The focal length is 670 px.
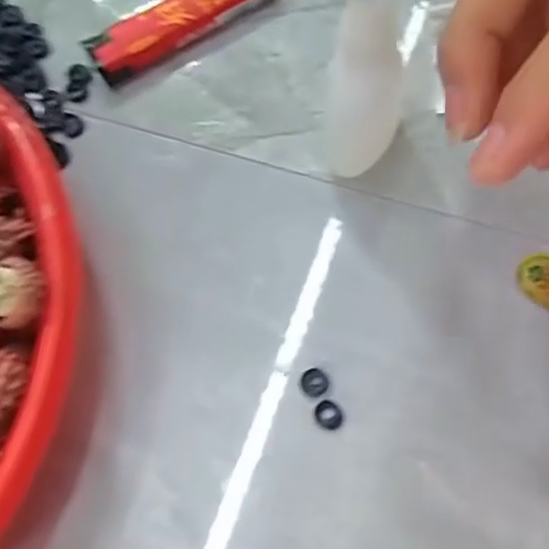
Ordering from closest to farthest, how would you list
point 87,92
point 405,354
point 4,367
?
point 4,367 → point 405,354 → point 87,92

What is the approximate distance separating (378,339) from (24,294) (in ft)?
0.360

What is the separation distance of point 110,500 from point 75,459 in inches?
0.67

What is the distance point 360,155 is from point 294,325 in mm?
69

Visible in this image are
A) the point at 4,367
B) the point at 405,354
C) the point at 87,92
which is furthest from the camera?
the point at 87,92

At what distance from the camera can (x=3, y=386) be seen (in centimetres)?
18.8

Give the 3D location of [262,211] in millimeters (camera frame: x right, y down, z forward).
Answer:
(-4, -22, 241)

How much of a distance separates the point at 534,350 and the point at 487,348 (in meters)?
0.015

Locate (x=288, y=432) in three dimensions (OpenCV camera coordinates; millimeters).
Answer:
(5, 50, 207)

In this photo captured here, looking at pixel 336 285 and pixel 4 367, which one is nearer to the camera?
pixel 4 367

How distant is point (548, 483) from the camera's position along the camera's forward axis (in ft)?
0.639

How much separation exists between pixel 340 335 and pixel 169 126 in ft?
0.341

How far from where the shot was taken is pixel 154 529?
0.658 feet

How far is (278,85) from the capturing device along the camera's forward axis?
262 millimetres

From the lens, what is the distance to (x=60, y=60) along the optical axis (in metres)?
0.275

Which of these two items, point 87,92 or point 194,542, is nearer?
point 194,542

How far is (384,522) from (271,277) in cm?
8.8

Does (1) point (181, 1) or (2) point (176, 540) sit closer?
(2) point (176, 540)

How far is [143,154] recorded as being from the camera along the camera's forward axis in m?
0.253

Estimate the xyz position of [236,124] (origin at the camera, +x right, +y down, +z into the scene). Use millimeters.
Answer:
(-14, -55, 257)

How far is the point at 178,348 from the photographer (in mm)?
221

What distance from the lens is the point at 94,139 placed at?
25.8cm

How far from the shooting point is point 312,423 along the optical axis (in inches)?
8.20
